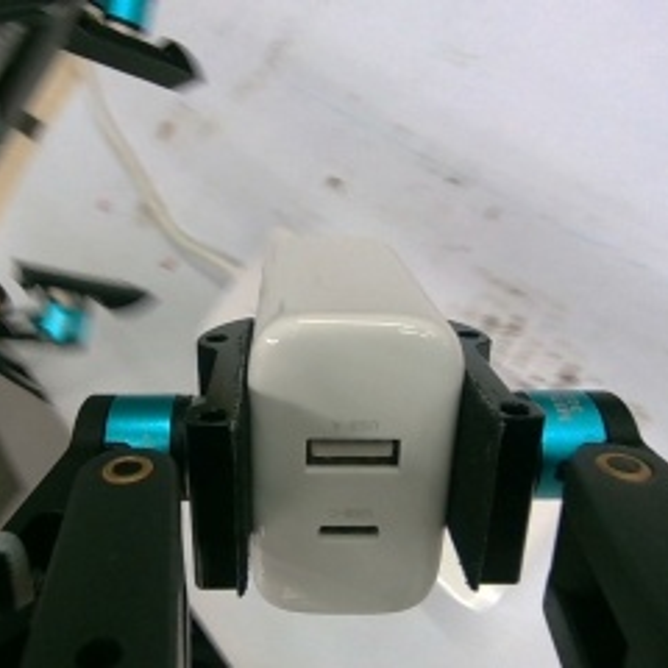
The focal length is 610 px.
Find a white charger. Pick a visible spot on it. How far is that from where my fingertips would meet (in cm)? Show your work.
Where the fingertips would meet: pixel (322, 368), depth ≈ 11.2 cm
White charger: pixel (354, 368), depth ≈ 8.2 cm
Ahead = object depth - fingertip depth = 8.2 - 11.2 = -3.0 cm
Right of the fingertips ≈ 0.2 cm
Down from the fingertips ≈ -0.2 cm
Distance = √(ahead² + right² + down²) = √((-3.0)² + 0.2² + (-0.2)²) = 3.0 cm
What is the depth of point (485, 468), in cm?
8.0
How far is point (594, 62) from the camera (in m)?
0.310
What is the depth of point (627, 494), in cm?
6.6
